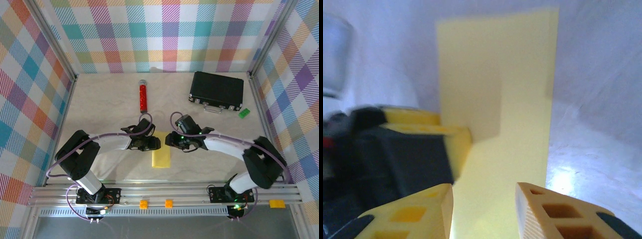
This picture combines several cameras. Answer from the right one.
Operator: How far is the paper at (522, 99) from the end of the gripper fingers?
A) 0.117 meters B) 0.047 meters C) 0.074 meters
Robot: C
